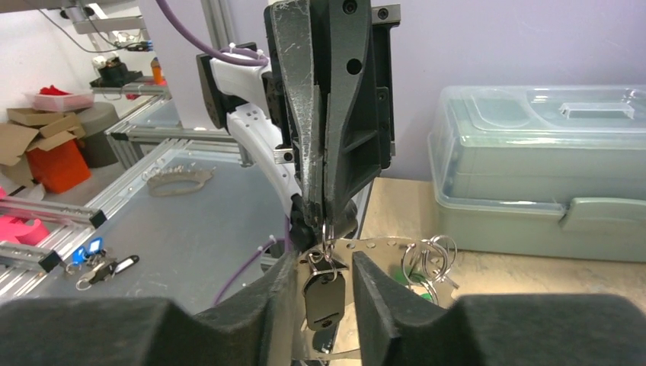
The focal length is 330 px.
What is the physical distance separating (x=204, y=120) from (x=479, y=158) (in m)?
0.804

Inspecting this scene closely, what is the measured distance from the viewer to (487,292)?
18.97 inches

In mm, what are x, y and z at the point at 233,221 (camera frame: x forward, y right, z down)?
(630, -182, 65)

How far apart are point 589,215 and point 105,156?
2614 mm

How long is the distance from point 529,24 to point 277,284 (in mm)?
602

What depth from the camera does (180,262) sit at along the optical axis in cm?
55.8

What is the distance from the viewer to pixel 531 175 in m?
0.437

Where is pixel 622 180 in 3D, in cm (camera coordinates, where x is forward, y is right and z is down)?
(41.8, 37.5, -0.9)

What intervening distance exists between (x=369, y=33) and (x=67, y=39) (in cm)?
291.9

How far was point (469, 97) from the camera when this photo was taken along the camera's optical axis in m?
0.517

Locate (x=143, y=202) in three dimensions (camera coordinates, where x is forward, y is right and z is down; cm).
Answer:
(69.9, -39.4, 3.2)

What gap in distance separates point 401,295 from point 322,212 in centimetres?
6.7

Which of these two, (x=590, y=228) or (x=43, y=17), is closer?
(x=590, y=228)

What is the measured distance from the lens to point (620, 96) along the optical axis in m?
0.482

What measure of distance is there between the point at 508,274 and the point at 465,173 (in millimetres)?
180

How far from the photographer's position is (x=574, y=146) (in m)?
0.406

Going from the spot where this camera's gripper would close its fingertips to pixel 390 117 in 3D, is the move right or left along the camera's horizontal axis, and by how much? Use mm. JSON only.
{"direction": "right", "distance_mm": 38}

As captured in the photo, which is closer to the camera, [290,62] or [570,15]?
[290,62]

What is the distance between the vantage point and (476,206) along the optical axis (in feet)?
1.519

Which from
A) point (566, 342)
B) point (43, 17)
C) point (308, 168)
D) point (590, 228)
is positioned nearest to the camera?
point (566, 342)

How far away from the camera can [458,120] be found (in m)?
0.463

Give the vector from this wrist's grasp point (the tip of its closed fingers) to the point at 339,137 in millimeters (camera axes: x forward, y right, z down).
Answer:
(6, 7, -49)

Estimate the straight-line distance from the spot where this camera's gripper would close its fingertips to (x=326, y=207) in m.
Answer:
0.018

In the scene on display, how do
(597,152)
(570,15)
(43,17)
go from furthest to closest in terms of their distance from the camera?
(43,17)
(570,15)
(597,152)

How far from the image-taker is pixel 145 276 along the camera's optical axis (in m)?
0.539

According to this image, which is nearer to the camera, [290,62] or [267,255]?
[290,62]

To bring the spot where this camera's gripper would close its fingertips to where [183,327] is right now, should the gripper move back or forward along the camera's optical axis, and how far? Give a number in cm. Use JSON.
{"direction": "back", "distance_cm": 11.2}
